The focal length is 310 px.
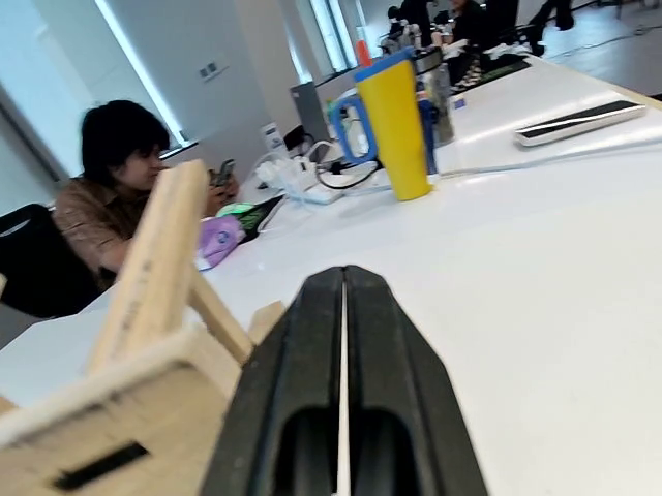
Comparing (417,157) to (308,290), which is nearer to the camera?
(308,290)

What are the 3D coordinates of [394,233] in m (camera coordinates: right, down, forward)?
(0.084, -0.044, 0.446)

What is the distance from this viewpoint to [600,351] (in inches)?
7.85

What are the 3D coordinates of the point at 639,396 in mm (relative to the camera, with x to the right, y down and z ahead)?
(168, 73, 170)

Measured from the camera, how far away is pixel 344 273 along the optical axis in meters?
0.088

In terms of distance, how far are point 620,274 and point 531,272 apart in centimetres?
5.9

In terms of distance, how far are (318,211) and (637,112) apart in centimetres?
52.9

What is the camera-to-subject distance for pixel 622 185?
0.325 metres

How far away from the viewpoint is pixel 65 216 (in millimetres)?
921

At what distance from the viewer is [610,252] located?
0.854ft

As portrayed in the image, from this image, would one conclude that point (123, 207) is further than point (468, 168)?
Yes

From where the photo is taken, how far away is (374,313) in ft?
0.231

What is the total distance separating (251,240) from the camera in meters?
0.694

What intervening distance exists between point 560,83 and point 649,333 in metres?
0.765

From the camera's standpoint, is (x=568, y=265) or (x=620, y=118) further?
(x=620, y=118)

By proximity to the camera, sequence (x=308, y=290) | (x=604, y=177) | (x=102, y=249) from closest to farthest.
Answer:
(x=308, y=290), (x=604, y=177), (x=102, y=249)

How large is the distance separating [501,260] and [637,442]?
18.0 cm

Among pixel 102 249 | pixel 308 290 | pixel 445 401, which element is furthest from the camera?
pixel 102 249

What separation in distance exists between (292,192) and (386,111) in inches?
15.03

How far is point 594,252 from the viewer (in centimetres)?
26.7

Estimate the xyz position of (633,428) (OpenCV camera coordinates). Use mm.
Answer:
(155, 86, 160)

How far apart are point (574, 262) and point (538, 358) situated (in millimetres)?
107

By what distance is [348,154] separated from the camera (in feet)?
1.642
